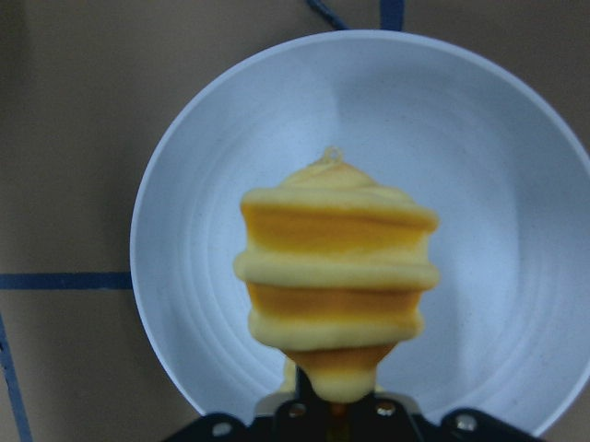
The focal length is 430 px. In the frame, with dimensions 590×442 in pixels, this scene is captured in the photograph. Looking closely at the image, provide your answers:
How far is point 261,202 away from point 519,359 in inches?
5.52

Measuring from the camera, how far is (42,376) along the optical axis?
0.26m

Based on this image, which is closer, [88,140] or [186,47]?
[186,47]

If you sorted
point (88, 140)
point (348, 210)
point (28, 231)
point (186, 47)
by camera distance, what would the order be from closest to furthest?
point (348, 210) < point (186, 47) < point (88, 140) < point (28, 231)

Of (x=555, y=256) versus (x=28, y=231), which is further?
(x=28, y=231)

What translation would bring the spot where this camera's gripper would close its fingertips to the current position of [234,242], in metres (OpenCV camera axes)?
(-0.042, -0.047, 0.051)

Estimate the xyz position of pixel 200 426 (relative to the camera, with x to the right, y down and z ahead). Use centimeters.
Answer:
(-2.4, 5.1, 10.6)

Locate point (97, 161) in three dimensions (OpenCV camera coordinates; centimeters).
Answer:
(-10.3, -3.1, 22.2)

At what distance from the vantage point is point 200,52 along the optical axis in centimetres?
19.9

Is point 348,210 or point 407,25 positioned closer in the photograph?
point 348,210

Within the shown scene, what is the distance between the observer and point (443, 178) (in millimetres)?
187

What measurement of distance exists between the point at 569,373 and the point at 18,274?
283 millimetres

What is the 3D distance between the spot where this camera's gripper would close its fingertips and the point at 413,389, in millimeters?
73

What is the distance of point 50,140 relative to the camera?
0.736 feet

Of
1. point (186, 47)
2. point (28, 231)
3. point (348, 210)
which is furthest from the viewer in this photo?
point (28, 231)

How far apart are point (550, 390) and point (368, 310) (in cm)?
10.5

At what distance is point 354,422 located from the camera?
4.39 inches

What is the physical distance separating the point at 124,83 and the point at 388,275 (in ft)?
0.53

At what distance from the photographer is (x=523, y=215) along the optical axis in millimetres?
181

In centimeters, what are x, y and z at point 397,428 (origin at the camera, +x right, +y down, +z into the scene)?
(2.5, 5.1, 10.5)

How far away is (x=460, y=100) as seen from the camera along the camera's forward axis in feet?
0.55

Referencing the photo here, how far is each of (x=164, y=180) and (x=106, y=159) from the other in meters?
0.05

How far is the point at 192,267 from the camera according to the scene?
214 millimetres

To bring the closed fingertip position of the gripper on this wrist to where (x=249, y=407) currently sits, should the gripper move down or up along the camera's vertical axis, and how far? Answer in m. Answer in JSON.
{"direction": "down", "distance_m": 0.037}

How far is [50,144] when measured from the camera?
22.5cm

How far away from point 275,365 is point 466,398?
94mm

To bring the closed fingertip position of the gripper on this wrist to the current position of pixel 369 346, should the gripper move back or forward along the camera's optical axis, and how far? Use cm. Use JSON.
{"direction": "back", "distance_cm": 3.4}
